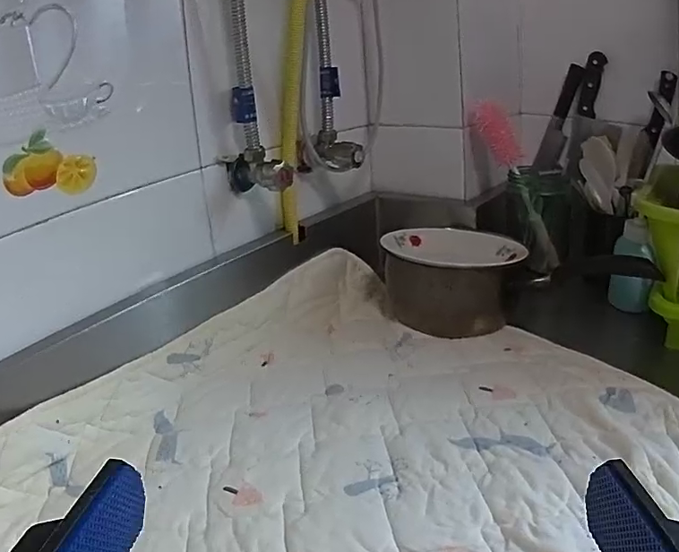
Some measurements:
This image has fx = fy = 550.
From the camera, pixel (343, 174) is more distant than pixel (8, 483) by 40.4 cm.
From where the picture was taken, pixel (427, 393) is about 54.6 cm away.
Pixel (356, 54) lies at roughly 77.0 cm from the camera.
The z-distance from the camera to pixel (493, 261) is 71.4 cm.
Between pixel (65, 484) and pixel (284, 83), the more distant from the lens is pixel (284, 83).
Pixel (65, 484) and pixel (493, 261) sit about 57.4 cm from each other.
